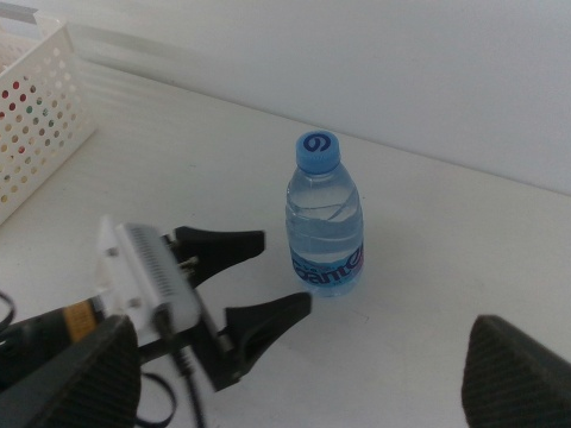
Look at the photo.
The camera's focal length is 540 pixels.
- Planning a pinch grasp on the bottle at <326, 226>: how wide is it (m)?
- around 0.059 metres
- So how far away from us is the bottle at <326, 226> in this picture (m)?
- around 0.405 metres
